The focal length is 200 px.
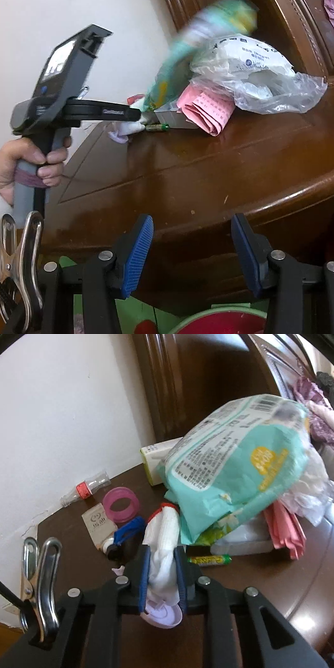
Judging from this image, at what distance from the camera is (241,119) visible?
221mm

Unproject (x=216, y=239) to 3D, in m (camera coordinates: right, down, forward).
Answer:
(0.035, 0.053, 0.132)

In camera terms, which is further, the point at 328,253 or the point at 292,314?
the point at 328,253

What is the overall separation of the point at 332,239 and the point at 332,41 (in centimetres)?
34.9

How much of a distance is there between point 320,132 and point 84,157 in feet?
1.18

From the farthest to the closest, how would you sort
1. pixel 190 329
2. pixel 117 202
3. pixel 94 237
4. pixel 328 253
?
pixel 190 329 → pixel 328 253 → pixel 117 202 → pixel 94 237

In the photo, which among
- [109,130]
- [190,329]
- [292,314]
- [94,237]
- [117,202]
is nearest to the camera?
[292,314]

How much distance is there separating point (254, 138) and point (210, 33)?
0.14 meters

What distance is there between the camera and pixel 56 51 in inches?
6.21

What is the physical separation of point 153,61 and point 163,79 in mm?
245

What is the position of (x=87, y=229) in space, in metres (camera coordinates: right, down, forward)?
(-0.079, 0.061, 0.172)

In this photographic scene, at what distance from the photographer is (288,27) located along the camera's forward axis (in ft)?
0.69

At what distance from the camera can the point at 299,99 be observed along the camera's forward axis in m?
0.17

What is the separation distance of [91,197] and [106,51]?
1.256 ft

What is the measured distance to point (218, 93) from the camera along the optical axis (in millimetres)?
205

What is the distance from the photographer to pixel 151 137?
27.6 cm

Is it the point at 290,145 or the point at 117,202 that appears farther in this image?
the point at 117,202

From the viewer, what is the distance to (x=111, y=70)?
0.44 meters

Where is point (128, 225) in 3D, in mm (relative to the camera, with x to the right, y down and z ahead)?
(-33, 49, 156)

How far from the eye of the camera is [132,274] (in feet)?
0.25

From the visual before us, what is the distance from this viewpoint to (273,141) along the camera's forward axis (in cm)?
16.7

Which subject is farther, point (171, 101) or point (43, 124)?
point (171, 101)

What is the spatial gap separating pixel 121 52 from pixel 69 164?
0.966 feet
